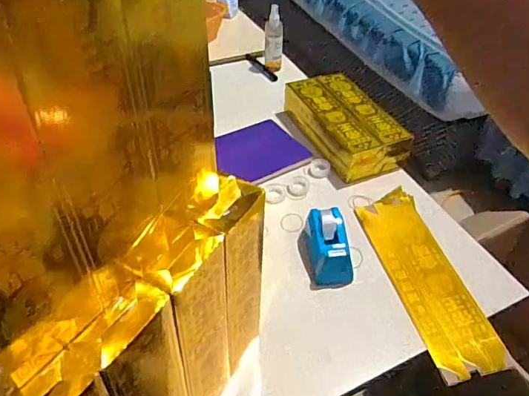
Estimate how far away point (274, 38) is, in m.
1.067
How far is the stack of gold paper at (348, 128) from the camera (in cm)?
90.8
